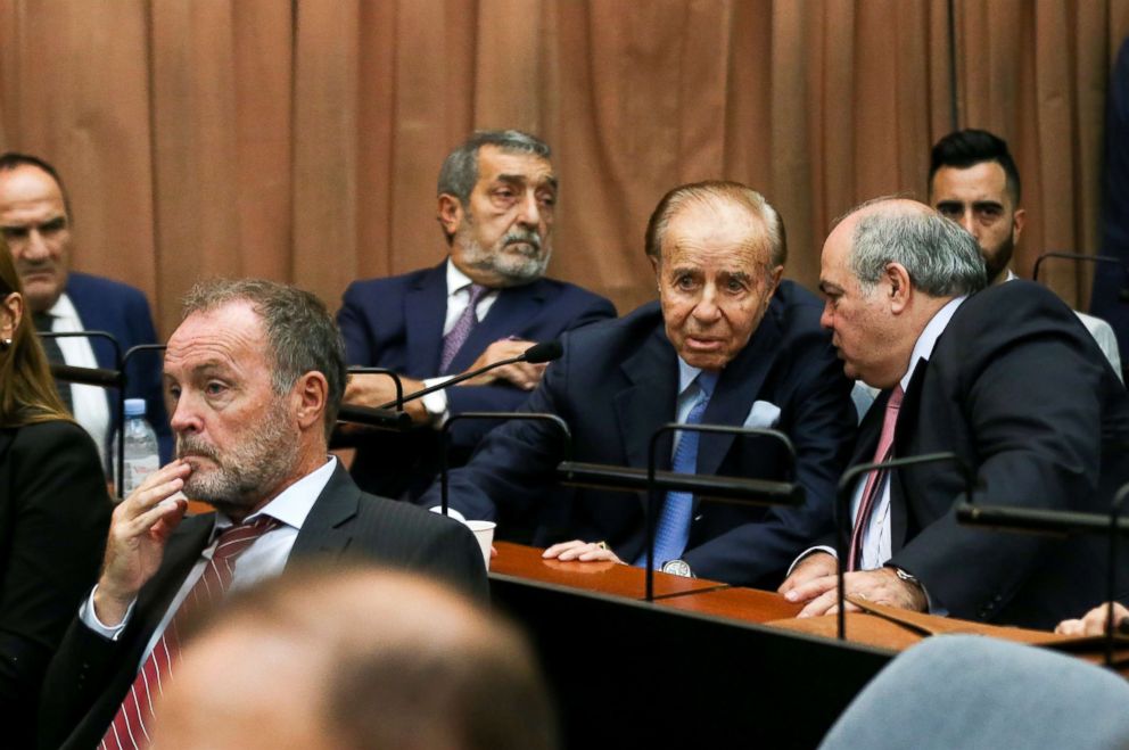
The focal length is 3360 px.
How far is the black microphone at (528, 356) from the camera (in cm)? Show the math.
Opposite edges: (381, 405), (563, 349)
True span across the line of sight ~ 35.4 cm
Span in pixels = sqrt((563 - 381)**2 + (405 - 349)**2) = 190 px
Distance = focal length * true span / span in pixels = 3360 * 35.4 / 190 = 626.0 cm
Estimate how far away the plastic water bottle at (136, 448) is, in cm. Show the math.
Opposite edges: (127, 398), (138, 486)
True span across the line of sight ~ 20.8 cm
Span in pixels = sqrt((138 - 127)**2 + (486 - 398)**2) = 89 px
Distance = focal length * true span / span in pixels = 3360 * 20.8 / 89 = 785.3 cm
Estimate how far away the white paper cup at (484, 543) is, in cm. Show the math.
Opposite edges: (468, 520), (489, 569)
True span across the line of sight ~ 8.9 cm
Span in pixels = sqrt((489 - 468)**2 + (569 - 520)**2) = 53 px
Distance = focal length * true span / span in pixels = 3360 * 8.9 / 53 = 564.2 cm
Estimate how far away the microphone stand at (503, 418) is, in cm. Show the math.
Opposite edges: (436, 509), (570, 432)
True span across the line of sight ~ 23.8 cm
Span in pixels = sqrt((570 - 436)**2 + (509 - 432)**2) = 155 px
Distance = focal length * true span / span in pixels = 3360 * 23.8 / 155 = 515.9 cm
